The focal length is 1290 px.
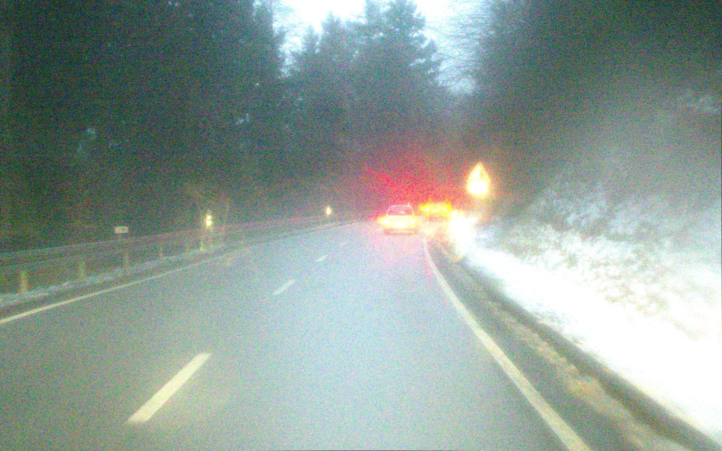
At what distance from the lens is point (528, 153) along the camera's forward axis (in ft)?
148

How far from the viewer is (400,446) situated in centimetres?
815

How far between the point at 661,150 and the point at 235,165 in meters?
41.7

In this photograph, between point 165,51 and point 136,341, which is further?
point 165,51

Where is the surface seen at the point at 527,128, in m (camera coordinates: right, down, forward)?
(5.93, -3.22, 45.17)

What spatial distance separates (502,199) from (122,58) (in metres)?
15.9

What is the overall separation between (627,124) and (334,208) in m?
51.1

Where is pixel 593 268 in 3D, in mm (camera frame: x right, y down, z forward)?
(3806, 765, 20887)

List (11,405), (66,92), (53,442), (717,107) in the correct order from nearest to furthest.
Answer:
(53,442)
(11,405)
(717,107)
(66,92)

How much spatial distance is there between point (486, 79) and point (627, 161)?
67.4ft

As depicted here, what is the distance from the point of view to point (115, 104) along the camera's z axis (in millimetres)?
49658

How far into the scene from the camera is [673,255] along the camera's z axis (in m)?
17.2

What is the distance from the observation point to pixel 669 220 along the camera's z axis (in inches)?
741

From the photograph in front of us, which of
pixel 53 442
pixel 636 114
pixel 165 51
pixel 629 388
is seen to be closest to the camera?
pixel 53 442

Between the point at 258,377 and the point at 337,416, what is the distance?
1964 millimetres

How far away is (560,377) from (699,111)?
41.8 feet

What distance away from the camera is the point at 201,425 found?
8.69 m

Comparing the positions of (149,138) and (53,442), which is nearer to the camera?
(53,442)

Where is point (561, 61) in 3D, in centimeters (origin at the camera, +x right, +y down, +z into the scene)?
(705, -550, 4474)

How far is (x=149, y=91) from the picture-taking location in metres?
45.2

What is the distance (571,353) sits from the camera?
12575mm

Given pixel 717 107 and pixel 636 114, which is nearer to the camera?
pixel 717 107

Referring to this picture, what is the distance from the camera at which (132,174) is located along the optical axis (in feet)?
145
